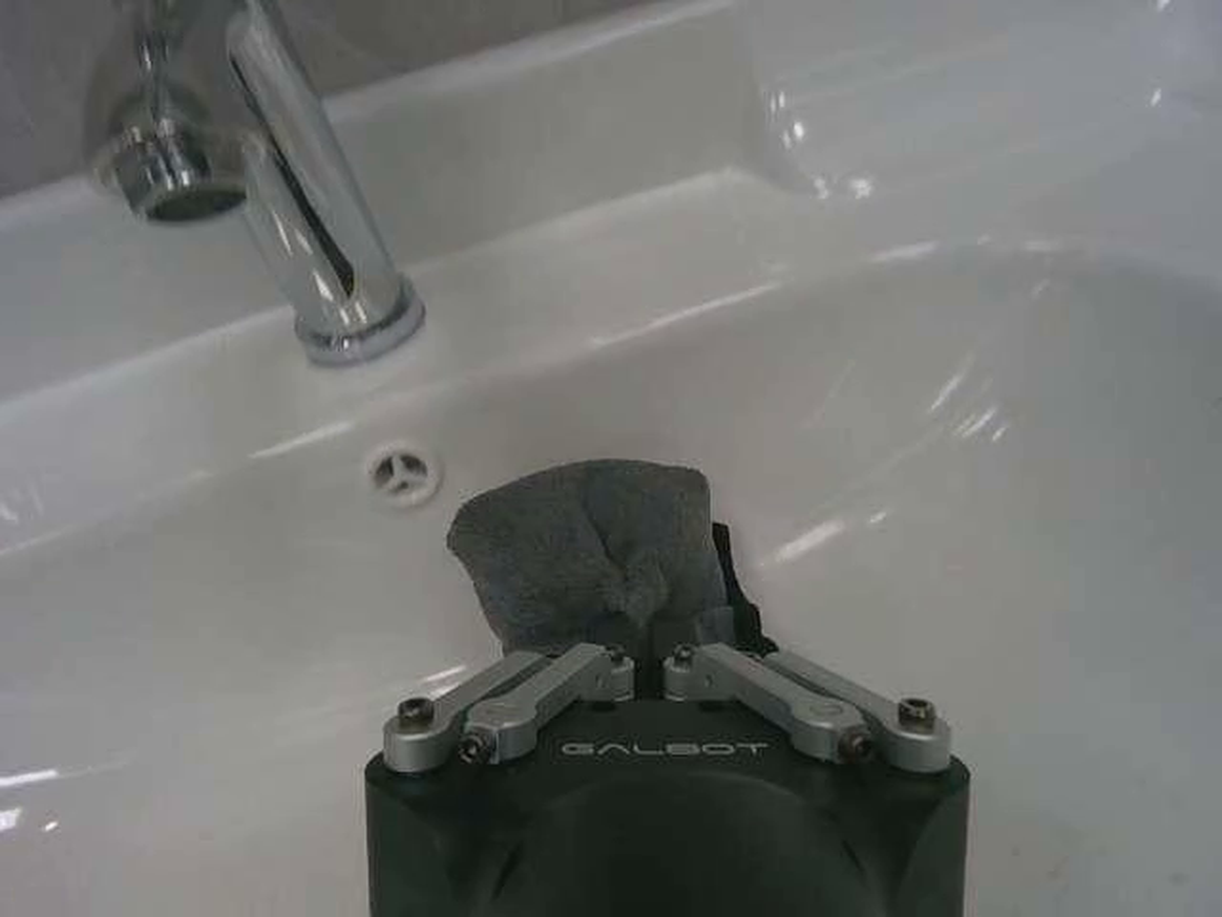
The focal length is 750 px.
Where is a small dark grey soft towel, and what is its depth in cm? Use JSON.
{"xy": [579, 553], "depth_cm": 21.4}
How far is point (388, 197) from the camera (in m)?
0.293
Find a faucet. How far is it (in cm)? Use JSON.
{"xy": [205, 119], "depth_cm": 12.7}
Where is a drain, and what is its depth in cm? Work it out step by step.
Position in the image: (405, 476)
Edge pixels: (367, 475), (440, 475)
Apparent size = 440 - 367 = 73 px
Physical size ≈ 2.4 cm
Depth = focal length · physical size / apparent size = 750 · 2.4 / 73 = 24.7 cm
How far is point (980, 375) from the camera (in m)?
0.261
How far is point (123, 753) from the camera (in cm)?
27.1
